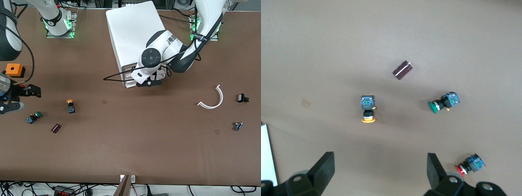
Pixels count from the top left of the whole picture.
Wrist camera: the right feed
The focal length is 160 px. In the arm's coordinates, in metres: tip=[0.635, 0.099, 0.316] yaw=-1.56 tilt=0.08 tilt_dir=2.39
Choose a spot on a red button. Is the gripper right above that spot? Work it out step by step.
Red button: pixel (469, 164)
Going straight down, the gripper lands at: (393, 100)
Offset right in the picture ≈ 0.233 m
Offset up in the picture ≈ -0.199 m
Picture right, in the arm's axes = (cos(yaw), sin(yaw)) = (cos(-1.56), sin(-1.56)) = (0.011, -1.000)
Picture up, in the arm's axes = (-sin(yaw), cos(yaw)) = (1.000, 0.011)
Move = offset right * picture right + offset up * picture up = 0.233 * (0.011, -1.000) + (-0.199) * (1.000, 0.011) = (-0.196, -0.235) m
Goal = tip + move = (0.635, 0.099) + (-0.196, -0.235) = (0.439, -0.136) m
Distance to move = sqrt((-0.196)^2 + (-0.235)^2) = 0.306 m
Lined up (within 0.02 m)? 0.306 >= 0.02, so no
